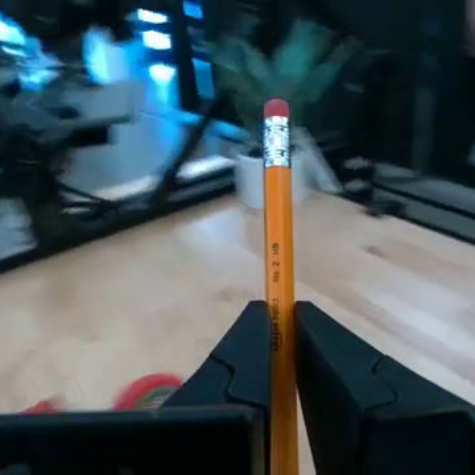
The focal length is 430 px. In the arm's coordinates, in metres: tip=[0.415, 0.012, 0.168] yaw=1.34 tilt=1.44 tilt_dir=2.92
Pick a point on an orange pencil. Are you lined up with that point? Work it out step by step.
Orange pencil: at (275, 251)
Going straight down, the gripper lands at: (280, 316)
Offset right in the image ≈ 0.000 m
Offset up in the image ≈ 0.004 m
Image right, in the arm's axes = (cos(yaw), sin(yaw)) = (cos(1.34), sin(1.34)) = (0.229, 0.973)
Image up, in the arm's axes = (-sin(yaw), cos(yaw)) = (-0.973, 0.229)
Move = offset right · image right + offset up · image up = 0.000 · (0.229, 0.973) + 0.004 · (-0.973, 0.229) = (-0.004, 0.001) m
Target = tip + move = (0.415, 0.012) + (-0.004, 0.001) = (0.411, 0.013) m
Distance to move = √((-0.004)² + 0.001²) = 0.004 m
Lined up (within 0.02 m)? 0.004 < 0.02, so yes
